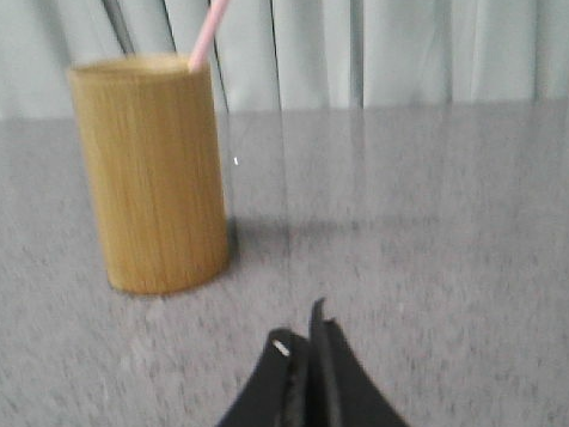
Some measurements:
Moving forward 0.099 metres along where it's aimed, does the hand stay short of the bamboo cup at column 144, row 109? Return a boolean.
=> true
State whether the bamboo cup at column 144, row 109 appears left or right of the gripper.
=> left
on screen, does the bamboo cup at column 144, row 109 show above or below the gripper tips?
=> above
